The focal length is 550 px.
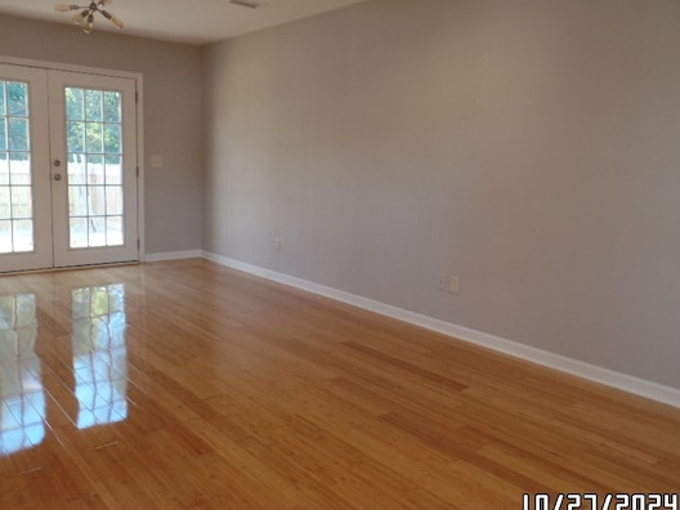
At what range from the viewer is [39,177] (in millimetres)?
5537

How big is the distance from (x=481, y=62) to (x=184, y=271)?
3819 mm

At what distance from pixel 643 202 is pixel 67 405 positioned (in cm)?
317

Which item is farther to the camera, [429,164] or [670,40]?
[429,164]

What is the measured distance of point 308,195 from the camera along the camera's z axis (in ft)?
17.0

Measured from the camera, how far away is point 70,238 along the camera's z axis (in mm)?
5878

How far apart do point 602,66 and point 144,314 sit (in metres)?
3.57

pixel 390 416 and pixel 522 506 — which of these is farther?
pixel 390 416

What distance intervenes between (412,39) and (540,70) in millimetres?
1109

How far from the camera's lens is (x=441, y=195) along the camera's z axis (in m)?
4.01

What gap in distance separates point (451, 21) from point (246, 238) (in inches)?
127

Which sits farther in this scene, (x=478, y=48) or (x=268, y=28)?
(x=268, y=28)

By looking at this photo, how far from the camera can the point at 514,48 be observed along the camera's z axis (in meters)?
3.48

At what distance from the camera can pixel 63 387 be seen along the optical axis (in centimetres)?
293

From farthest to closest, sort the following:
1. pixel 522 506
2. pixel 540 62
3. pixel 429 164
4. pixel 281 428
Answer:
pixel 429 164 > pixel 540 62 > pixel 281 428 > pixel 522 506

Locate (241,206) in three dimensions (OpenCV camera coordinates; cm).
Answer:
(-110, -54, 610)

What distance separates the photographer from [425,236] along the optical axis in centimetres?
415

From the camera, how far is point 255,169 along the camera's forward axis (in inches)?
229

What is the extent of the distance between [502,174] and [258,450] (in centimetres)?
232

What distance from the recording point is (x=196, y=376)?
10.3 feet

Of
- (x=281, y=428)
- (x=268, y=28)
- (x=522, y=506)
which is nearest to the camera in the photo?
(x=522, y=506)

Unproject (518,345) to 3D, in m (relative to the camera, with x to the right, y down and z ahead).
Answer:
(1.17, 0.59, 3.65)

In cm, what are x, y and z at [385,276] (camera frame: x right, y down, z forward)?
(37, 17, 451)
